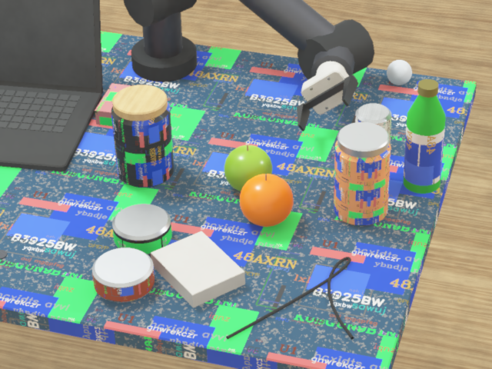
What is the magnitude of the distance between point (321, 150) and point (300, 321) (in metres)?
0.407

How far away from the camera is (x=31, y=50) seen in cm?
223.8

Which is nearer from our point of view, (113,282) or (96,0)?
(113,282)

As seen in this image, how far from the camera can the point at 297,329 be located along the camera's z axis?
1.781 meters

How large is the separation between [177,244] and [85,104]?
0.426 meters

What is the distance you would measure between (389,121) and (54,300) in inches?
21.66

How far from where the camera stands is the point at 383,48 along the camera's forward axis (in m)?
3.849

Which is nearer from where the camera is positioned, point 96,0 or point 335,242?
point 335,242

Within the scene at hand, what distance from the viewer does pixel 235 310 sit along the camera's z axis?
1.815m

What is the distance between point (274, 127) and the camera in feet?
7.127

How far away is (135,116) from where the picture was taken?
6.453 feet

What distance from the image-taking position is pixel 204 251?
188.0 centimetres

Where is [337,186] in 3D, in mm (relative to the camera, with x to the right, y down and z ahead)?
(133, 3, 1939)

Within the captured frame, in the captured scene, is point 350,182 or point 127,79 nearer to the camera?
point 350,182

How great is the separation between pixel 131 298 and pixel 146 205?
0.179m

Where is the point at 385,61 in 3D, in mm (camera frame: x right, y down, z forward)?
(398, -349, 3786)

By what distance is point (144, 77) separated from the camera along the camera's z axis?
7.536 feet
